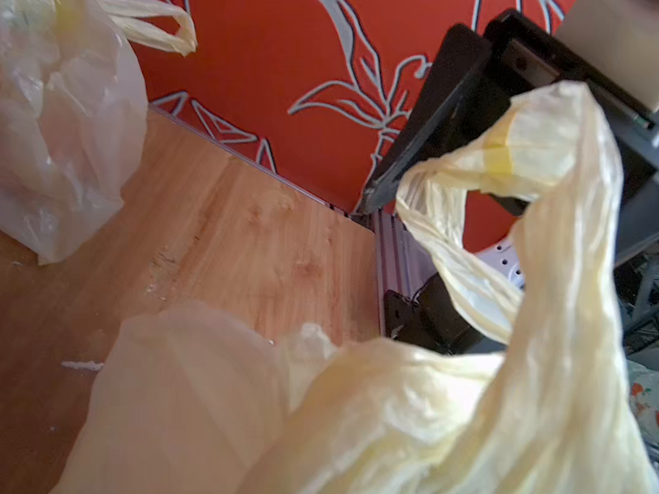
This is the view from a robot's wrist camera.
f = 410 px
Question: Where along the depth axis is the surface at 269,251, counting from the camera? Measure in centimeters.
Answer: 54.1

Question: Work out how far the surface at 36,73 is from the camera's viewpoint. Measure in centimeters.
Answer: 32.9

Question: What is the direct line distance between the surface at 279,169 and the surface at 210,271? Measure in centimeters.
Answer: 32.2

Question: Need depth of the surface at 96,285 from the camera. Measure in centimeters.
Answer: 38.9

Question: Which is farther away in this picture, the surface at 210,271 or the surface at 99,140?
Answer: surface at 210,271

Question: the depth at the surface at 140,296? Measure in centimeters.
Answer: 40.3

